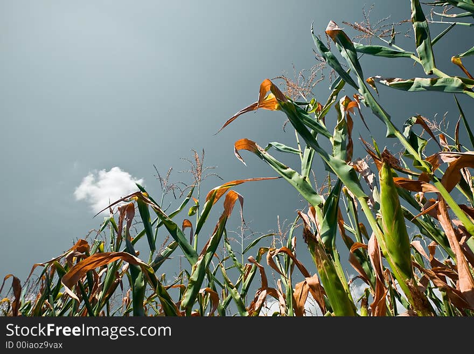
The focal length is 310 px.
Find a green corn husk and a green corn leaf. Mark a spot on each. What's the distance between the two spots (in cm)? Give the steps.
Green corn husk: at (394, 223), depth ≈ 58.6 cm
Green corn leaf: at (356, 68), depth ≈ 82.6 cm
Gap in the image plane ≈ 38.4 cm
Depth gap = 82.6 - 58.6 = 24.0 cm
Distance = sqrt(gap in the image plane^2 + depth gap^2) = sqrt(38.4^2 + 24.0^2) = 45.3 cm
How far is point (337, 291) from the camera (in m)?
0.62
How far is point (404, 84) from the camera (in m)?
0.89
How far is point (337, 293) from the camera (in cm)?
62.3
